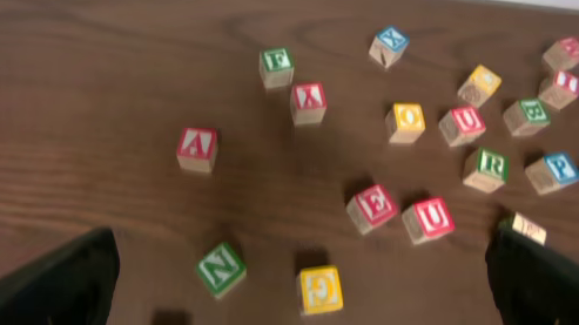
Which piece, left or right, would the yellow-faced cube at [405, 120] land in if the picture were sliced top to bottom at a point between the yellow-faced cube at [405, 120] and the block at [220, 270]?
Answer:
right
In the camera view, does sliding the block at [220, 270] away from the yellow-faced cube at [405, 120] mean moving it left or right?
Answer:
left
